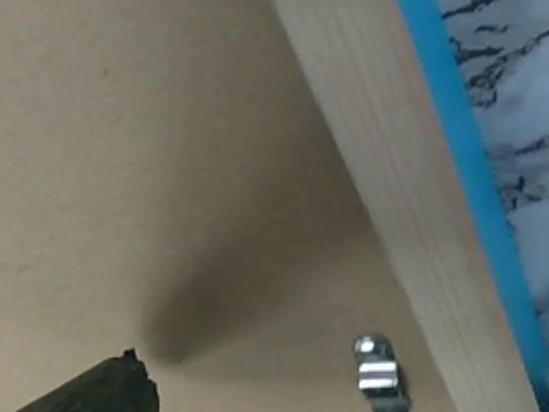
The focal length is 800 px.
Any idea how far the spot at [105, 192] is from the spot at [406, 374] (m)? About 0.066 meters apart.
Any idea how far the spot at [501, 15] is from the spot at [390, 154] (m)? About 0.025 meters apart.
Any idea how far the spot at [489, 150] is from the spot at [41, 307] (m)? About 0.096 meters apart.
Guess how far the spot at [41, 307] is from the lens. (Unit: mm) The depth is 166 millimeters.
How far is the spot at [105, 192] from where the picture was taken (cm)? I'd estimate 14.4 centimeters.
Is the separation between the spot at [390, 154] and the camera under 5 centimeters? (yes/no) No
